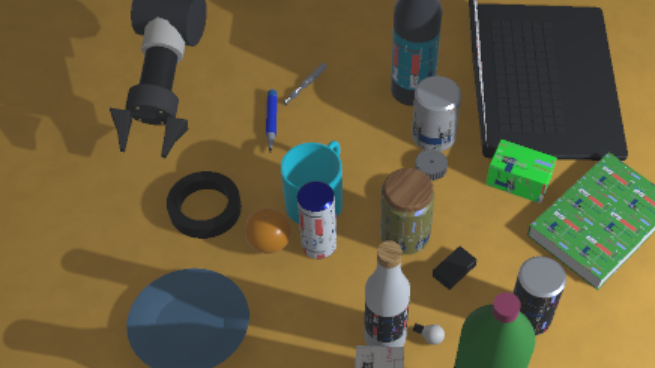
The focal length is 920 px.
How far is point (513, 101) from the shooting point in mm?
1558

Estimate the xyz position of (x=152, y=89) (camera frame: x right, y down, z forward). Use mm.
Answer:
(-259, -141, 1421)

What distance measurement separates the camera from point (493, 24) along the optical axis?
65.68 inches

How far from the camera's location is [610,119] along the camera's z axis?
1530 mm

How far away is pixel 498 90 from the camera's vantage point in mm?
1573

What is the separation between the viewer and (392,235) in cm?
135.7

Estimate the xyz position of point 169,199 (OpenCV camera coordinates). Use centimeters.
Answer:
(-24.0, 2.4, 144.1)

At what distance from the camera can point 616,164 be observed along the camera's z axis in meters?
1.450

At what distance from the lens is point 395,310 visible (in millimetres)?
1193

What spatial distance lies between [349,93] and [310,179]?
0.655ft

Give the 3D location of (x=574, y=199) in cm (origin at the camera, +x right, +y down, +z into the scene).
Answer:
(38.9, 2.3, 141.2)

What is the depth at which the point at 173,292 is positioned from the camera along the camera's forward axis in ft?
4.464

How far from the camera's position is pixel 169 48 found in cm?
147.0
